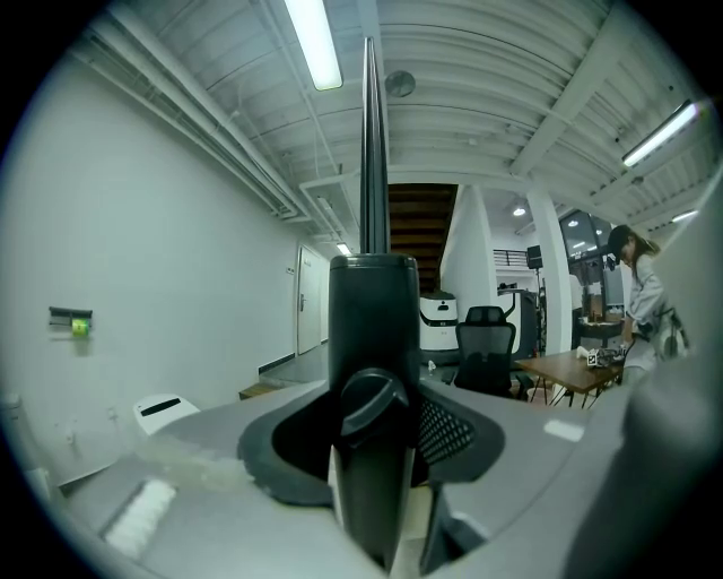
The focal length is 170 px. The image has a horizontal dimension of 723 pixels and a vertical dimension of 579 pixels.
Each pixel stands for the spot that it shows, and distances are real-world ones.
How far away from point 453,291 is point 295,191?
2688 mm

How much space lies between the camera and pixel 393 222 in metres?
2.40

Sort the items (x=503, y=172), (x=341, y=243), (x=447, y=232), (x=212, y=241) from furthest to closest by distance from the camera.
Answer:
1. (x=341, y=243)
2. (x=447, y=232)
3. (x=503, y=172)
4. (x=212, y=241)

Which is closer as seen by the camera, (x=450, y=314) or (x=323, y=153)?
(x=323, y=153)

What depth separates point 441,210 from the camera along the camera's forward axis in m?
2.13

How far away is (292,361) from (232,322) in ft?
4.19

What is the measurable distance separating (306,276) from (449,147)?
294.8 cm

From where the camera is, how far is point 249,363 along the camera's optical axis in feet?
5.59

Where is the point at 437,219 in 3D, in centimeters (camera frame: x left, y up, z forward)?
(-111.0, 108.0, 234.2)

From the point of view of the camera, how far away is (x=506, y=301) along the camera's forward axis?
171.8cm

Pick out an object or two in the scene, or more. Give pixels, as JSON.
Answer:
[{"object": "small knob", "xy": [372, 399]}]

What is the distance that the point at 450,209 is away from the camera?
2.10 meters

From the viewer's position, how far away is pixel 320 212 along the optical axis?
227.3 centimetres

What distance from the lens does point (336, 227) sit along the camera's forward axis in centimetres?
293.5

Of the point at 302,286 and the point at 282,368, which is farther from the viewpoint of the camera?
the point at 302,286

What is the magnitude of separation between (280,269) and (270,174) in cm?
136.1

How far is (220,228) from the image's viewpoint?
1.37 metres

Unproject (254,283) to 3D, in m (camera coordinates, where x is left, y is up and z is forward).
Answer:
(1.348, 0.103, 1.898)
